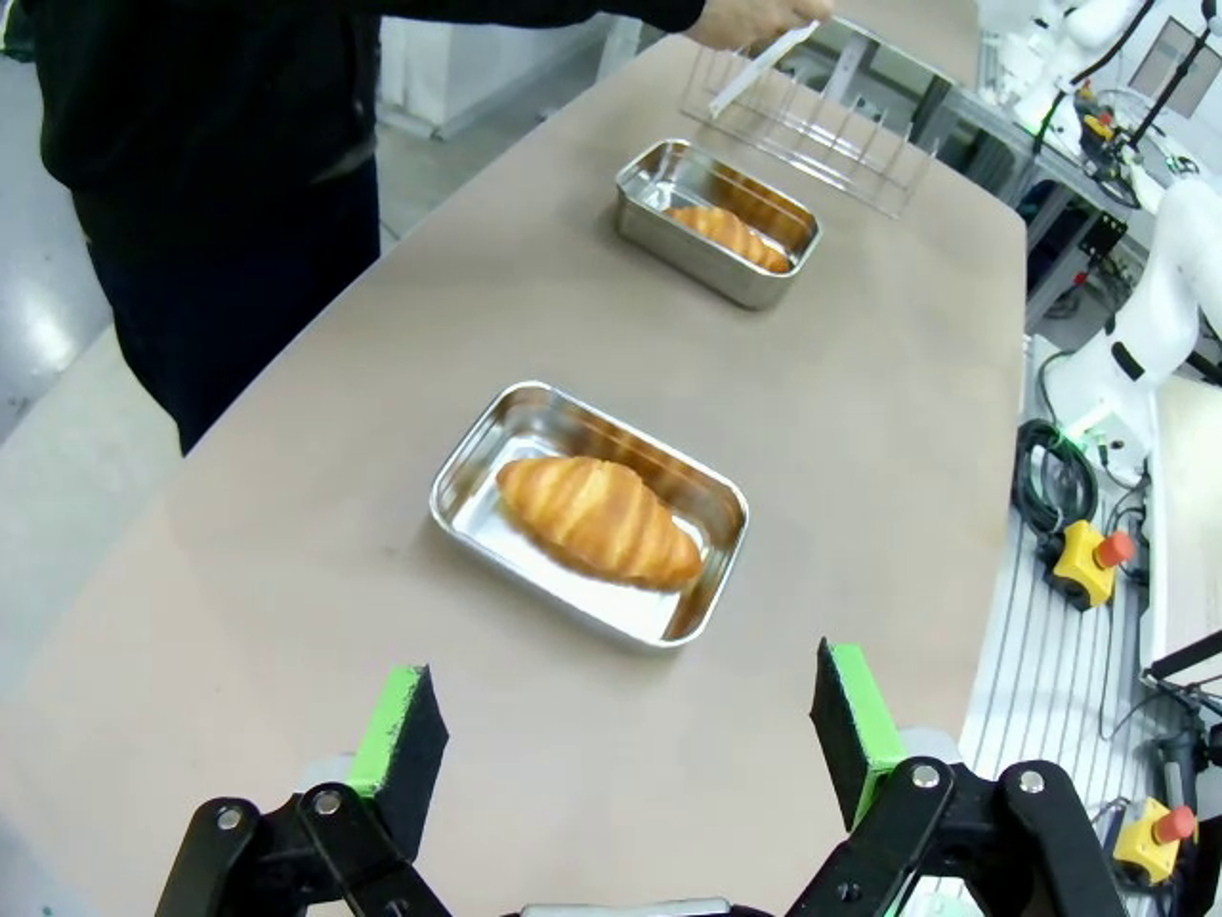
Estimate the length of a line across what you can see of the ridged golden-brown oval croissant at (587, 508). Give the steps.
Real size ≈ 12.6 cm
Opposite edges: (535, 459), (673, 588)
Size in the image = √((673 - 535)² + (588 - 459)²) = 189 px
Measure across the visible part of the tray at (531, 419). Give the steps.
Real size ≈ 19.3 cm
Opposite edges: (461, 443), (723, 586)
Size in the image = √((723 - 461)² + (586 - 443)²) = 298 px
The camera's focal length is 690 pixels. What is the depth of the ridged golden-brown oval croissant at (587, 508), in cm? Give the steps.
Depth = focal length · real size / size in the image = 690 · 12.6 / 189 = 46.0 cm
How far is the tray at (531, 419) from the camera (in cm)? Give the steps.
Depth = focal length · real size / size in the image = 690 · 19.3 / 298 = 44.7 cm
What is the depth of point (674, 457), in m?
0.45
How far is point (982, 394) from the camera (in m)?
0.65
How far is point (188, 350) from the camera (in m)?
0.54
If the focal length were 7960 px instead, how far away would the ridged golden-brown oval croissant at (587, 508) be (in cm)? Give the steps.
Depth = focal length · real size / size in the image = 7960 · 12.6 / 189 = 530.7 cm
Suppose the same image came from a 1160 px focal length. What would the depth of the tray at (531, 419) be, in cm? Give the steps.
Depth = focal length · real size / size in the image = 1160 · 19.3 / 298 = 75.1 cm
